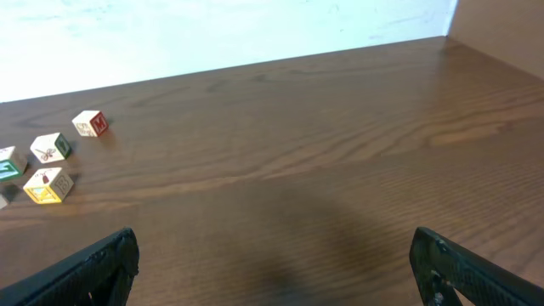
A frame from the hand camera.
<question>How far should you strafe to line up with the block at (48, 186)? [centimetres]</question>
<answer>25.2 to the left</answer>
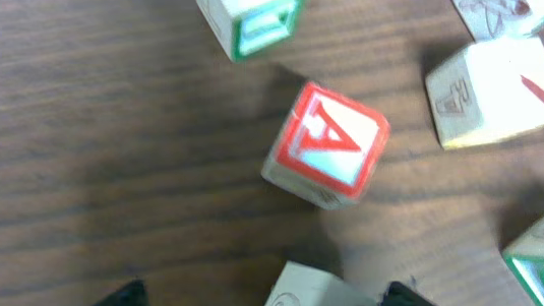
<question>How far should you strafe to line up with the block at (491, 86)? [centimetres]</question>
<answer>8.2 to the right</answer>
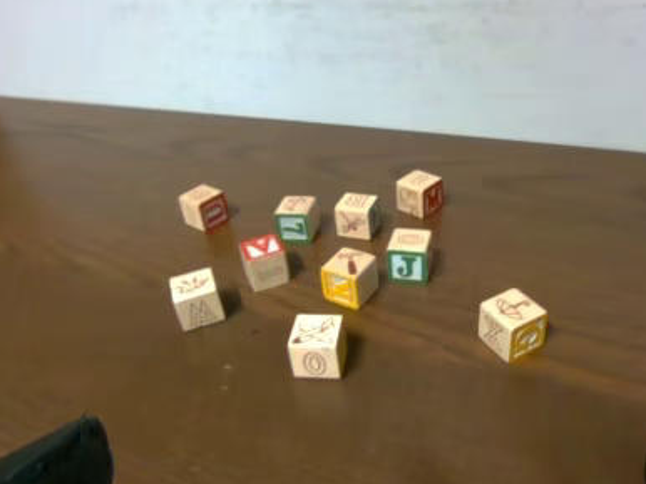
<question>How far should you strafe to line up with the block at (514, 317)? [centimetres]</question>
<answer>8.8 to the right</answer>
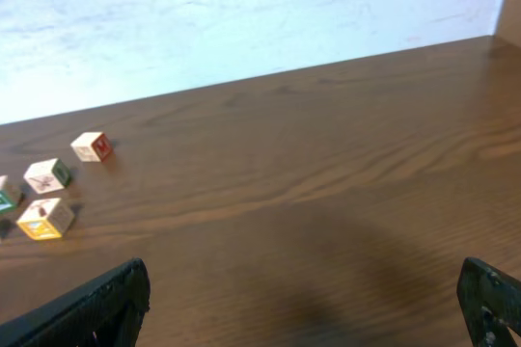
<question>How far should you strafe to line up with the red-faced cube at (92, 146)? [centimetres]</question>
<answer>27.3 to the left</answer>
